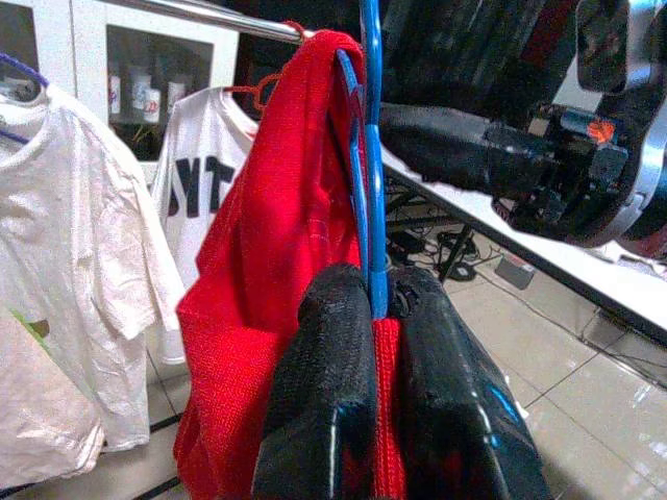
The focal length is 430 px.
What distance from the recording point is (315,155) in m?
0.140

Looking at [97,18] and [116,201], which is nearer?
[116,201]

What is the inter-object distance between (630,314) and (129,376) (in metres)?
0.695

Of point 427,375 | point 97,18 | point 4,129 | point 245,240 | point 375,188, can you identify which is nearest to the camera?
point 427,375

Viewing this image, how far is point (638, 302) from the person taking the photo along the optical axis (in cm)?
57.2

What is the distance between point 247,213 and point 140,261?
0.440m

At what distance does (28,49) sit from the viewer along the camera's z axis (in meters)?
0.795

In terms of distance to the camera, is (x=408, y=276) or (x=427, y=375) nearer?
(x=427, y=375)

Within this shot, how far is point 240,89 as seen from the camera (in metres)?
0.664

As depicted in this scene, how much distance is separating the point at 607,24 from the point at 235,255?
0.583ft

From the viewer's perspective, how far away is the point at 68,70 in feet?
2.744

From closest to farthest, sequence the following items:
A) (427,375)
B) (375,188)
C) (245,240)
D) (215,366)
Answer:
(427,375) < (375,188) < (215,366) < (245,240)

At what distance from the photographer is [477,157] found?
17.1 cm

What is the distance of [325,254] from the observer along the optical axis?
0.147 meters

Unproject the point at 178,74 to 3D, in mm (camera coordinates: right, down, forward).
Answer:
(-376, -421, 1003)

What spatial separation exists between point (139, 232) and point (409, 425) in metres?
0.510

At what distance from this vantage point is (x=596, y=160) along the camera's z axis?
0.168 meters

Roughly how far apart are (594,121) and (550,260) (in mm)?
514

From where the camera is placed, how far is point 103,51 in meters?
0.862

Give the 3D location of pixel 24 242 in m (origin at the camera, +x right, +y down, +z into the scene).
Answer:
(-0.392, -0.011, 0.529)

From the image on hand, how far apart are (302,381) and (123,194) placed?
1.611 feet

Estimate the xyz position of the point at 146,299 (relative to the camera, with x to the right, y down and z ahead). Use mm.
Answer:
(-247, 64, 549)

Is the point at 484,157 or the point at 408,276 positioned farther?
the point at 484,157
